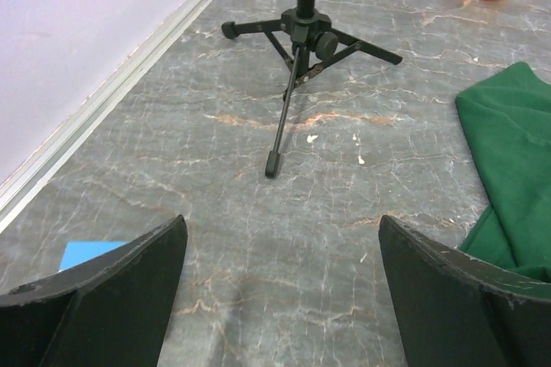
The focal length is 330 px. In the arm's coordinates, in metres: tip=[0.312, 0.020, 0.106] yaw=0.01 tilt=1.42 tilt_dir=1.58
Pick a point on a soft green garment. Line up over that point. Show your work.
Soft green garment: at (538, 235)
Going straight down, the gripper lands at: (282, 282)
Error right in the picture ≈ 0.181 m
Error up in the picture ≈ 0.027 m
Picture right, in the arm's axes = (cos(yaw), sin(yaw)) = (cos(0.01), sin(0.01)) = (1.000, 0.010)
Picture up, in the arm's axes = (-sin(yaw), cos(yaw)) = (-0.010, 1.000)
Move = error right × picture right + error up × picture up = 0.181 × (1.000, 0.010) + 0.027 × (-0.010, 1.000) = (0.181, 0.029) m
Goal = tip + move = (0.312, 0.020) + (0.181, 0.029) = (0.493, 0.049) m
Distance to move = √(0.181² + 0.029²) = 0.183 m
Lined up already (within 0.02 m)? 0.183 ≥ 0.02, so no
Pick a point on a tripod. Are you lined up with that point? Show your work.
Tripod: at (303, 23)
Going straight down, the gripper lands at: (282, 282)
Error right in the picture ≈ 0.015 m
Error up in the picture ≈ 0.177 m
Picture right, in the arm's axes = (cos(yaw), sin(yaw)) = (cos(0.01), sin(0.01)) = (1.000, 0.010)
Picture up, in the arm's axes = (-sin(yaw), cos(yaw)) = (-0.010, 1.000)
Move = error right × picture right + error up × picture up = 0.015 × (1.000, 0.010) + 0.177 × (-0.010, 1.000) = (0.013, 0.177) m
Goal = tip + move = (0.312, 0.020) + (0.013, 0.177) = (0.325, 0.197) m
Distance to move = √(0.013² + 0.177²) = 0.177 m
Lined up (within 0.02 m)? 0.177 ≥ 0.02, so no
